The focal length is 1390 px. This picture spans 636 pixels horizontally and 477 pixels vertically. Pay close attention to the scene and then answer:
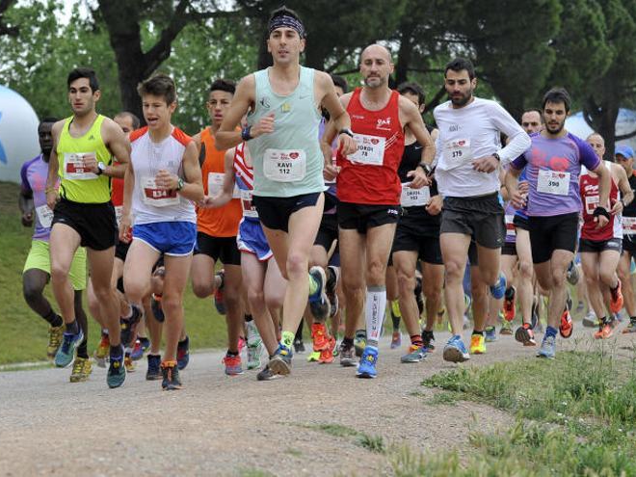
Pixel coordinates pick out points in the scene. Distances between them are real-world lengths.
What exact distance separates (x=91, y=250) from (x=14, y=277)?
11149 millimetres

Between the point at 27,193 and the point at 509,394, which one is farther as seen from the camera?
the point at 27,193

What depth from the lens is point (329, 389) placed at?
845cm

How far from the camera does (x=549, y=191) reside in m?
12.0

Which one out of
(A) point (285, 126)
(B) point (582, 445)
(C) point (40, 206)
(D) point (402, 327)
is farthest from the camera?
(D) point (402, 327)

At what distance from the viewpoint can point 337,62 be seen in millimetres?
28095

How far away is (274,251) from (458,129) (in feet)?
7.09

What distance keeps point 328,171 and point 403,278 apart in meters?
1.95

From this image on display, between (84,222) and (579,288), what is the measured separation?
13.8 m

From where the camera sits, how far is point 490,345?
13918 millimetres

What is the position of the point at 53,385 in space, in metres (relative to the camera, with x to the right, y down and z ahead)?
(-2.16, 1.20, 11.33)

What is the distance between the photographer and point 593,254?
15378mm

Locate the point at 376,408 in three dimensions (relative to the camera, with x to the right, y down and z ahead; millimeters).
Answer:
(323, 941, 7736)

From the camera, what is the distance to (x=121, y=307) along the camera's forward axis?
12.5 m

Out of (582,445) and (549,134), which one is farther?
(549,134)

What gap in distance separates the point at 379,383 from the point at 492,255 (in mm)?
2514

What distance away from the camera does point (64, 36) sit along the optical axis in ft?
183

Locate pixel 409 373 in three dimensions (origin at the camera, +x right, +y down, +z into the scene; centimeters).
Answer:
(64, 95, 980)

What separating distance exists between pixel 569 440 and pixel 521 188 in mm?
4551

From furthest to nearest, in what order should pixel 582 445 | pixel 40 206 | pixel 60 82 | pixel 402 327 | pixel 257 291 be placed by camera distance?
1. pixel 60 82
2. pixel 402 327
3. pixel 40 206
4. pixel 257 291
5. pixel 582 445

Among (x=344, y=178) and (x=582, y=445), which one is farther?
(x=344, y=178)

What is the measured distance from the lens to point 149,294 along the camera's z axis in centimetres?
1251

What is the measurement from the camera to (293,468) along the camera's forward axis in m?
6.02
